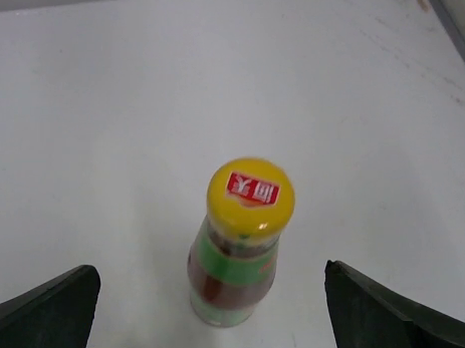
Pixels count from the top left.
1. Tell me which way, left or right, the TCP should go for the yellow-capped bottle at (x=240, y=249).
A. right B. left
A
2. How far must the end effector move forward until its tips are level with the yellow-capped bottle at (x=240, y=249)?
13 mm
